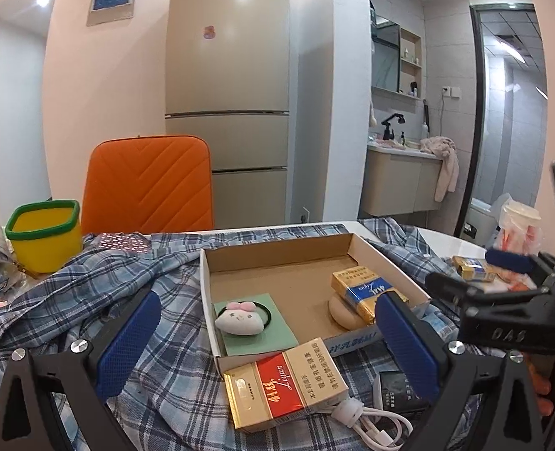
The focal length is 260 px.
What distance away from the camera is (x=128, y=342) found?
7.4cm

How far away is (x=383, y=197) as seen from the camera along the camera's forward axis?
1.457 metres

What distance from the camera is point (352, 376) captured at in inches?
8.25

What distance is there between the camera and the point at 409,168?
1.417 metres

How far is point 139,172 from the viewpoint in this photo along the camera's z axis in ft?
1.696

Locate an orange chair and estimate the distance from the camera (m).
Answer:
[151, 185], 0.523 m

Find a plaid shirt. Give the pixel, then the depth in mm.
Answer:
(72, 306), 202 mm

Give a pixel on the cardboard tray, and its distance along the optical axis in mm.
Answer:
[280, 262], 380 mm

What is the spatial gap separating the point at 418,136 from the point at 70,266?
91.57 inches

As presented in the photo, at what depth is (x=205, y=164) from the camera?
51.8 cm

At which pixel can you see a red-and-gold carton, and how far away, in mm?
(286, 387), 165 mm

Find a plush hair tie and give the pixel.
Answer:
[240, 317]

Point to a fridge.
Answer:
(228, 77)

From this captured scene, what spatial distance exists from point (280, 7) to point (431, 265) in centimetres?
112.3

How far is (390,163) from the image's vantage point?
135.2 cm

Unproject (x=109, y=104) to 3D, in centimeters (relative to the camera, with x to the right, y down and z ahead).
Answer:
(-98.1, -70.8, 114.1)

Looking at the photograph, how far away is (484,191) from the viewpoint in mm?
2231

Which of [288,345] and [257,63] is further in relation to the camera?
[257,63]

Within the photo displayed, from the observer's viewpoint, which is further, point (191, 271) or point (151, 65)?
point (151, 65)

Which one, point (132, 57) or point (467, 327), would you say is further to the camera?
point (132, 57)

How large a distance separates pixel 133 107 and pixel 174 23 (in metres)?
0.664

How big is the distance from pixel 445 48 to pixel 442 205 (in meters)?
1.345

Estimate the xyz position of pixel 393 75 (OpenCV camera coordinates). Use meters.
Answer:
(0.907, -1.138, 1.573)
